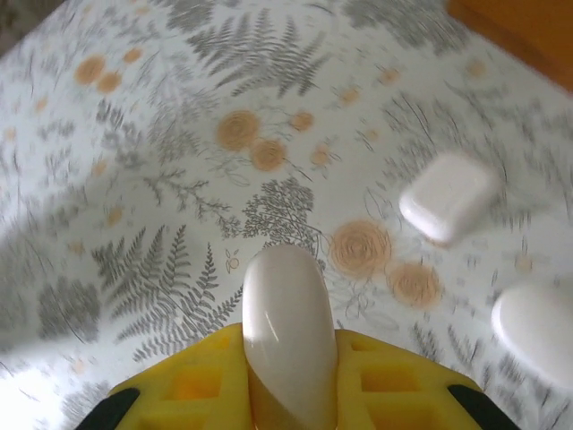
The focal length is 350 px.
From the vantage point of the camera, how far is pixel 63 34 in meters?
0.427

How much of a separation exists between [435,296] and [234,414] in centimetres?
18.5

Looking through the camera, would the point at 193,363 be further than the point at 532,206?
No

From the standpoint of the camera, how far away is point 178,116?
32.6 centimetres

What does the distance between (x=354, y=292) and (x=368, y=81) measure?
16.9cm

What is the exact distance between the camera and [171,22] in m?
0.378

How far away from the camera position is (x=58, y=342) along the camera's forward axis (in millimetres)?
275

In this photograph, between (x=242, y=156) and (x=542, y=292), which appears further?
(x=242, y=156)

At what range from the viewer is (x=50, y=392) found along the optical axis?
26.2 cm

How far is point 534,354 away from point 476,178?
0.328 feet

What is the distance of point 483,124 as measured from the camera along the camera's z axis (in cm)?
24.5

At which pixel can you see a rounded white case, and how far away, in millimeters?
(285,313), 74 millimeters

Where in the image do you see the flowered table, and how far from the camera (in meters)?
[134,179], 0.313 meters

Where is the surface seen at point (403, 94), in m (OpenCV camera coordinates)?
(0.089, -0.093, 0.270)

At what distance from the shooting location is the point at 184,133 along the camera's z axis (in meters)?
0.316

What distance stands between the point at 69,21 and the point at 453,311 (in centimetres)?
52.8

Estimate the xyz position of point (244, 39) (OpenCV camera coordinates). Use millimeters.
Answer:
(-43, -170, 338)

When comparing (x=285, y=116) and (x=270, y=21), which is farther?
(x=270, y=21)

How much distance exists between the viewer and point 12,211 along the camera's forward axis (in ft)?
1.117
